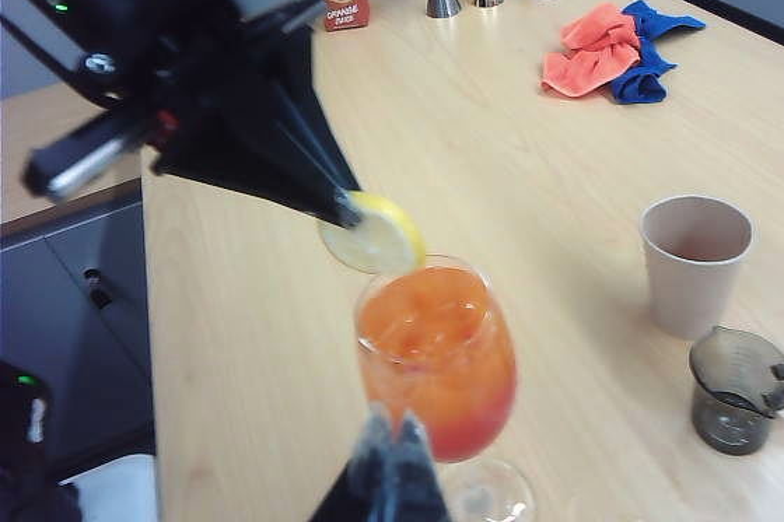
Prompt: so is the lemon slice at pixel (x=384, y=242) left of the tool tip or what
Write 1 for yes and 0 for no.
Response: 1

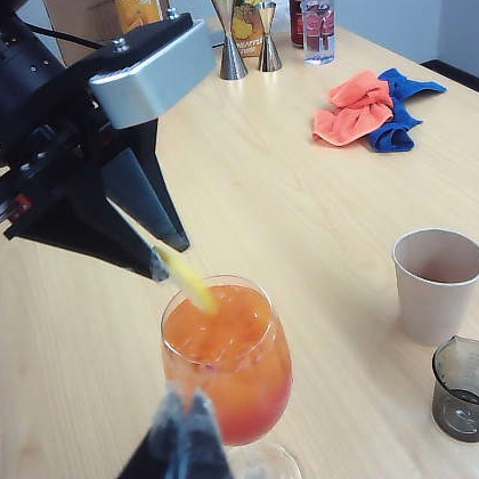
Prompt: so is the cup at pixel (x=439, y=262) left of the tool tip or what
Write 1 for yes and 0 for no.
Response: 0

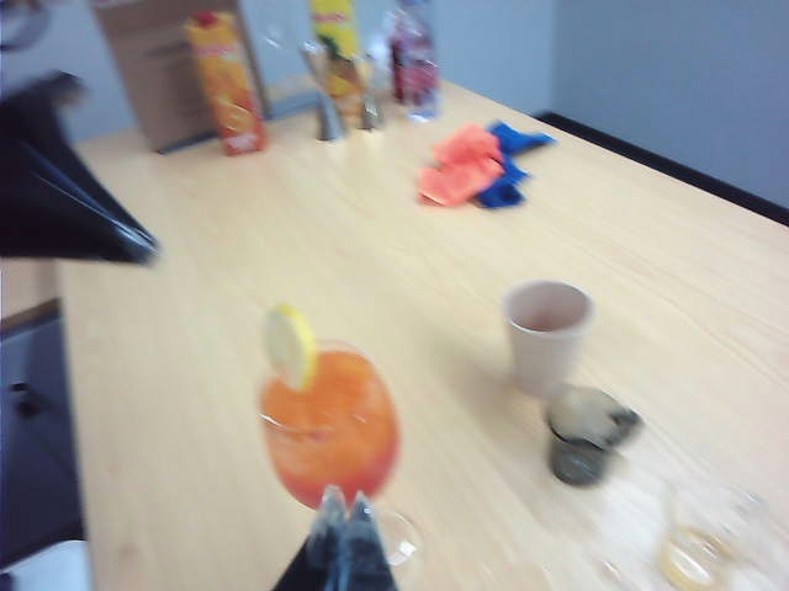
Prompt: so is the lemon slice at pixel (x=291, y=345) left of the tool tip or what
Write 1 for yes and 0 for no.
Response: 1

